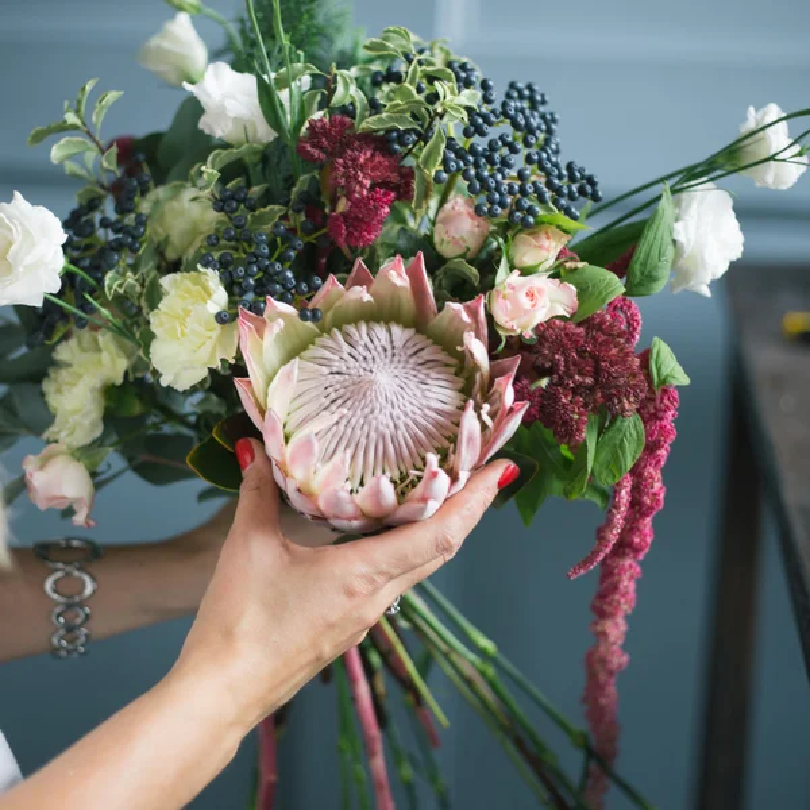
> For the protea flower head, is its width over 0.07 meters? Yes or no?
yes
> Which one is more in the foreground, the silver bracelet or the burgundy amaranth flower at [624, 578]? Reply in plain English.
Of the silver bracelet and the burgundy amaranth flower at [624, 578], the one in front from the camera's view is the burgundy amaranth flower.
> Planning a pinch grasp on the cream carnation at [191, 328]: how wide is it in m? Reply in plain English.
Edge to edge, the cream carnation at [191, 328] spans 0.052 meters.
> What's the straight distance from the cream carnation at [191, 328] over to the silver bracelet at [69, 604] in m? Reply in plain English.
Taking depth into account, the cream carnation at [191, 328] and the silver bracelet at [69, 604] are 0.267 meters apart.
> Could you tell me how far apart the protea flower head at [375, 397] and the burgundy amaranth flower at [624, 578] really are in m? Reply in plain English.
The protea flower head at [375, 397] and the burgundy amaranth flower at [624, 578] sit about 0.167 meters from each other.
